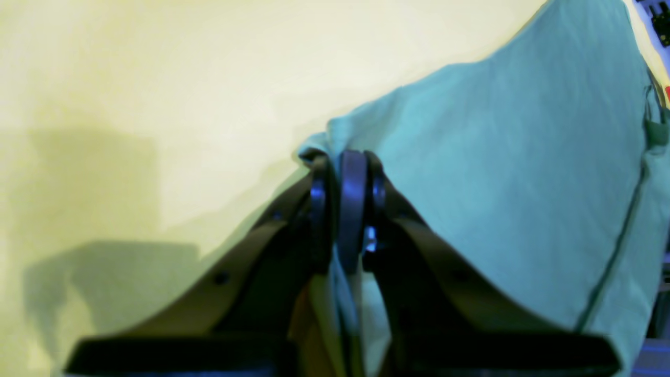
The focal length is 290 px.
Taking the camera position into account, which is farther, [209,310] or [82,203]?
[82,203]

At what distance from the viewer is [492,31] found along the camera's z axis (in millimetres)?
208

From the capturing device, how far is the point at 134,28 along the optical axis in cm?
11.0

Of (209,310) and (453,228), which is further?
(453,228)

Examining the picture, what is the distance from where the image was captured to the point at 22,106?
93mm

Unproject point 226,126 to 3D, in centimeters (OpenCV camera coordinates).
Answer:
(-4.9, -2.8, 12.1)

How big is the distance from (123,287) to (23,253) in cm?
3.1

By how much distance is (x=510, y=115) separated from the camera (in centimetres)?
20.2

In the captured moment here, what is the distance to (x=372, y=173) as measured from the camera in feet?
0.333

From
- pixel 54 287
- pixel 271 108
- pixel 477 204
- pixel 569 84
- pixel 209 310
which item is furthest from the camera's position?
pixel 569 84

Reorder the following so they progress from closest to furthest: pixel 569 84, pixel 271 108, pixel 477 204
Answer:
pixel 271 108, pixel 477 204, pixel 569 84

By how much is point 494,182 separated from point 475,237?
41 mm

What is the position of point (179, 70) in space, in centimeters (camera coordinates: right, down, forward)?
(-6.6, -4.9, 11.5)

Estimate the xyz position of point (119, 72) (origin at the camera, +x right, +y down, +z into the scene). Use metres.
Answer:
(-0.084, -0.045, 0.107)

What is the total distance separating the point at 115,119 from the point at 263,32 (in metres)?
0.072

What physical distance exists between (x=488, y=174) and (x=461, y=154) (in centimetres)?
2.5

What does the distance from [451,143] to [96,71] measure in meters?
0.176

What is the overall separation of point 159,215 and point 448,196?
0.490 ft

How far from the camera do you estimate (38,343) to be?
8.9cm

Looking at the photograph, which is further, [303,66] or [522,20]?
[522,20]

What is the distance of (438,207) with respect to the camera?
0.168m

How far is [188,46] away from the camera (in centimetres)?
11.8

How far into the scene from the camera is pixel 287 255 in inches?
3.44
